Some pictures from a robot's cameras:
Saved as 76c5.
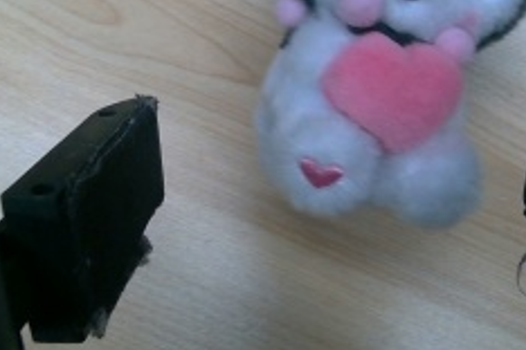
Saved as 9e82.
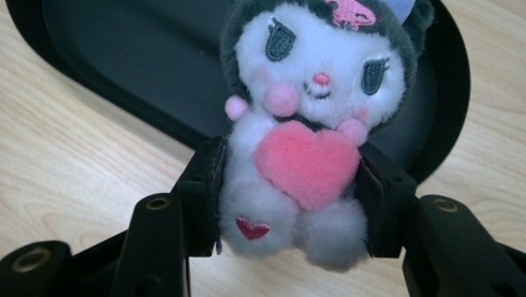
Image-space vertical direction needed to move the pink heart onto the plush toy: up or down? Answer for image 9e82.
up
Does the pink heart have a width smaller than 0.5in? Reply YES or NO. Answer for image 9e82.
NO
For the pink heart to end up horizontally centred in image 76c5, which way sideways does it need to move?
left
